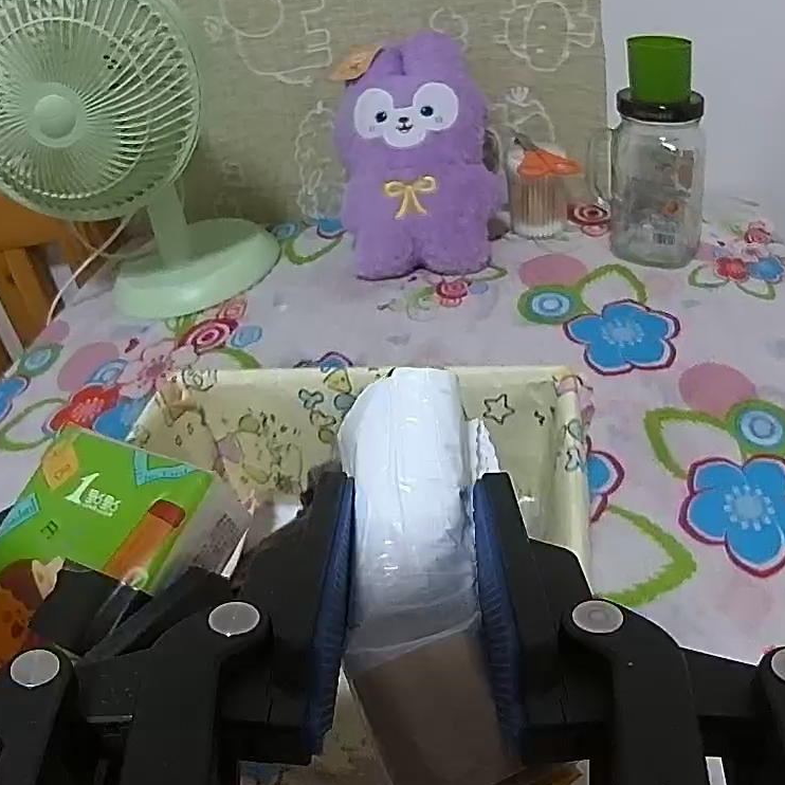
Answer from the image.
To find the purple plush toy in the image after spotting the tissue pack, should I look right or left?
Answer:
Right
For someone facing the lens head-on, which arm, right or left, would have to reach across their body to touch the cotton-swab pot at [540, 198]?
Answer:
Right
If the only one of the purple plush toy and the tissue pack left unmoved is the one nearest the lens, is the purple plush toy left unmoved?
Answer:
No
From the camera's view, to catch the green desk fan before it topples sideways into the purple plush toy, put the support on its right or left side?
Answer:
Right
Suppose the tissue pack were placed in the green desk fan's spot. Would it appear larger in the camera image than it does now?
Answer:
No
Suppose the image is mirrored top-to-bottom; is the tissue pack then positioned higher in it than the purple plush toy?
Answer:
Yes
